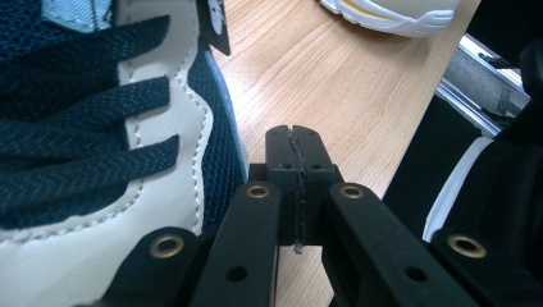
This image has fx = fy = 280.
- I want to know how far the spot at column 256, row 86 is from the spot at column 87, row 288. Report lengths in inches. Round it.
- Approx. 4 inches.
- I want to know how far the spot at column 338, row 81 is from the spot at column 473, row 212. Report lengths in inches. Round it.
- Approx. 7 inches.
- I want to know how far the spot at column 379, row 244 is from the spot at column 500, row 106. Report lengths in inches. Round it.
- Approx. 67 inches.
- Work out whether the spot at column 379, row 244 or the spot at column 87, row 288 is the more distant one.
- The spot at column 87, row 288.
